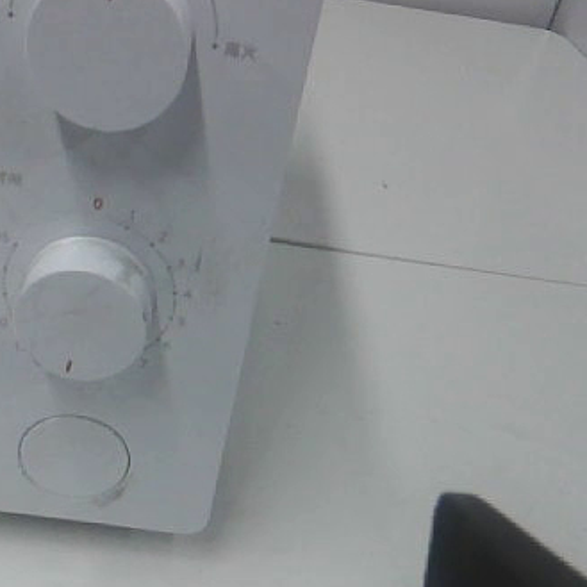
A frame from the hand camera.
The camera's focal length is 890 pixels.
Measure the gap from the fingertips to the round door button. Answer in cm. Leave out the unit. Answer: 16.4
